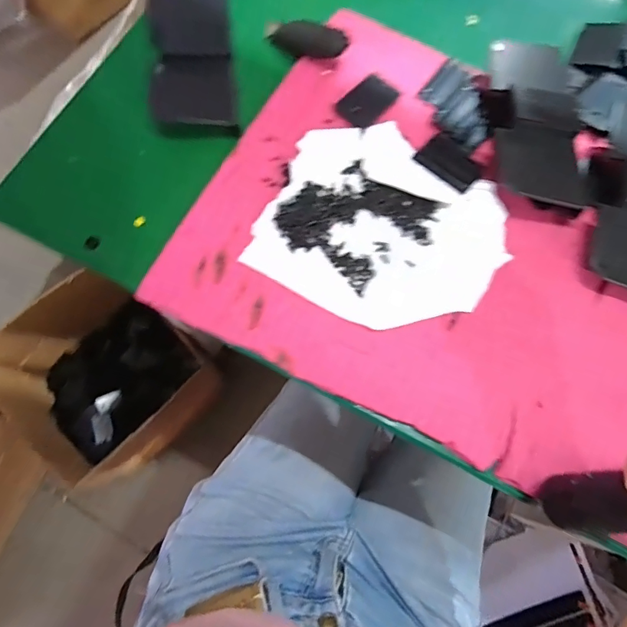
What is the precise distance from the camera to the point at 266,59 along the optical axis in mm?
561

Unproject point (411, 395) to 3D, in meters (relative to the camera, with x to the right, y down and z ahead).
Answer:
(0.072, 0.060, 0.332)

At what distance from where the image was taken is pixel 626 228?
0.34m

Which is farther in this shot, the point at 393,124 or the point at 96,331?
the point at 96,331

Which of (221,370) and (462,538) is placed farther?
(221,370)

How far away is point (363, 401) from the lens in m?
0.33

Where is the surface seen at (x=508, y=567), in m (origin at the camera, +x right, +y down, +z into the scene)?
(0.388, 0.504, 0.888)

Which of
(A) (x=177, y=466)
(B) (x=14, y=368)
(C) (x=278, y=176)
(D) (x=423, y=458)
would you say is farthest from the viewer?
(A) (x=177, y=466)

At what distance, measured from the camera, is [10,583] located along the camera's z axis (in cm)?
97.3

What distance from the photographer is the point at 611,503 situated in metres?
0.25

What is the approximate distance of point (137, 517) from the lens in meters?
1.05

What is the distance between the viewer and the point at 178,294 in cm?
35.3

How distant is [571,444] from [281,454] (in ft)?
1.02

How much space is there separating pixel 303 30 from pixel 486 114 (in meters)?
0.18

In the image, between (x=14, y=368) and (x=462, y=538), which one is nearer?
(x=462, y=538)

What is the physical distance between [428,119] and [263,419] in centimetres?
38.6

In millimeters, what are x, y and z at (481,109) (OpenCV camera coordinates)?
(145, -177, 391)

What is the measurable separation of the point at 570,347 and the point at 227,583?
366mm

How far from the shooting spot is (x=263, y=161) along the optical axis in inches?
14.90

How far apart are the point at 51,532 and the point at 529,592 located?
101.3 cm

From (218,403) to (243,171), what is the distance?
768mm

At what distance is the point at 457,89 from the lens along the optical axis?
40.1 centimetres

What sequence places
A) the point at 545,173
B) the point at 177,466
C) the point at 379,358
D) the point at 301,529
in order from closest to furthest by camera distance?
the point at 379,358
the point at 545,173
the point at 301,529
the point at 177,466
